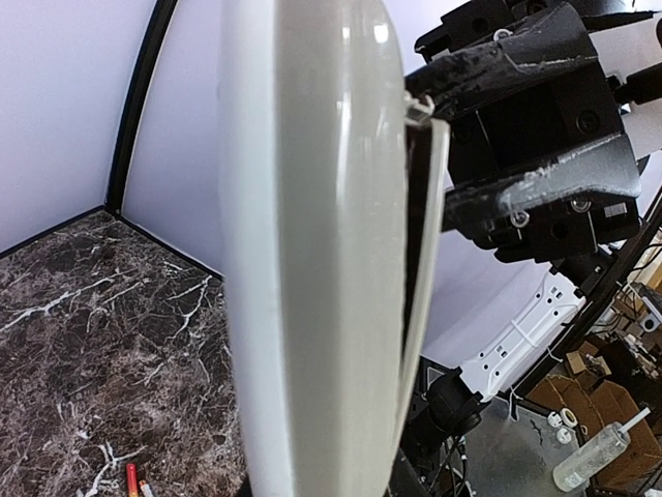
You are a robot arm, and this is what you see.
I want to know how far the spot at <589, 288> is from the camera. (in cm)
35.0 cm or so.
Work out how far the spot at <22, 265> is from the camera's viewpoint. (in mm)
The spot at <22, 265> sits about 436 mm away.
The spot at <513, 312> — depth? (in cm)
Roughly 63.4 cm from the viewpoint.
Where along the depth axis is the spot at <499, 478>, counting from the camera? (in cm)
The camera is 47.5 cm from the spot at <499, 478>.
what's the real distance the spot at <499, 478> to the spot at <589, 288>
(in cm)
37.2 cm
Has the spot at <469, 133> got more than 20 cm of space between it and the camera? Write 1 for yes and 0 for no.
0
